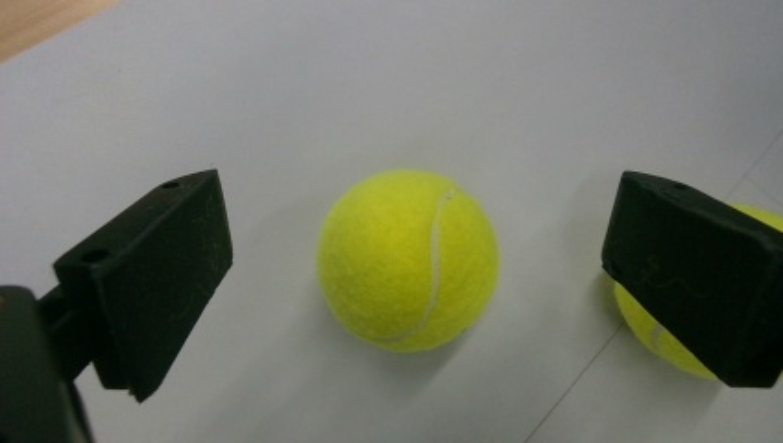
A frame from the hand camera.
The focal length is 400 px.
Operator: Can you tell how far the yellow tennis ball at pixel (409, 259) is from the camera? [inches] Roughly is fine. Don't use digits.
Robot: Five inches.
Operator: Am I right that the yellow tennis ball at pixel (409, 259) is wider than 1 inch?
Robot: Yes.
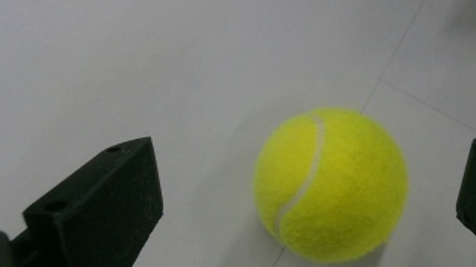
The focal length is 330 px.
Operator: Can you tell how far the fuzzy yellow tennis ball is from the camera? [inches] Roughly is fine. Don't use digits.
Robot: Five inches.
Operator: Am I right that the fuzzy yellow tennis ball is wider than 1.3 inches?
Robot: Yes.
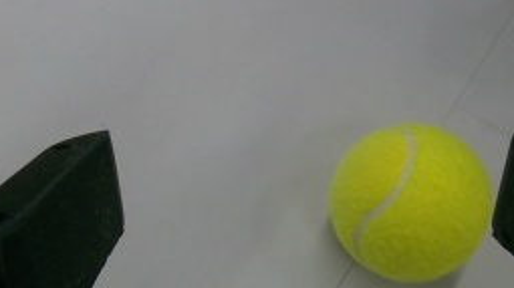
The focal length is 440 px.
Operator: Can you tell how far the fuzzy yellow tennis ball is from the camera? [inches] Roughly is fine. Don't use digits.
Robot: Six inches.
